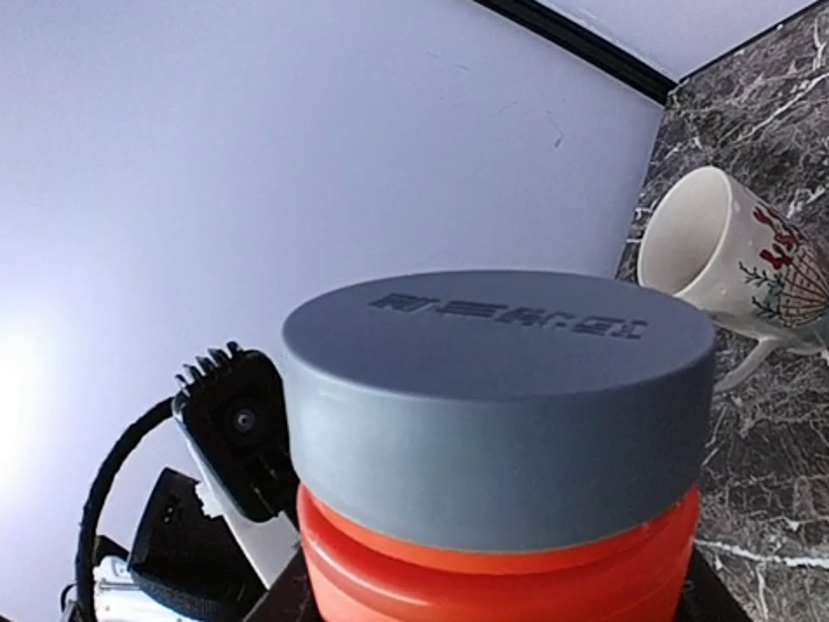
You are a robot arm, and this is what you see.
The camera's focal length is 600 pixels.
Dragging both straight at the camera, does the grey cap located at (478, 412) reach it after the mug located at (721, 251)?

no

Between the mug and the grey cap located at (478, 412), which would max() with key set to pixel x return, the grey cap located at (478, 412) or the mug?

the mug

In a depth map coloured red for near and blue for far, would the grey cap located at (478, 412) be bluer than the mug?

no

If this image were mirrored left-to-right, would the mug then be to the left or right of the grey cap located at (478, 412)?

left

